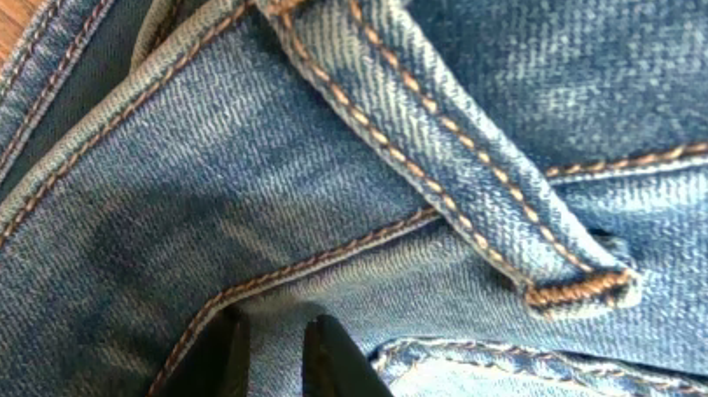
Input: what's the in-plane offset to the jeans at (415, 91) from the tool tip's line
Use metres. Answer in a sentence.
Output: To line the gripper up with the jeans at (415, 91), it should move 0.019 m right and 0.045 m up.
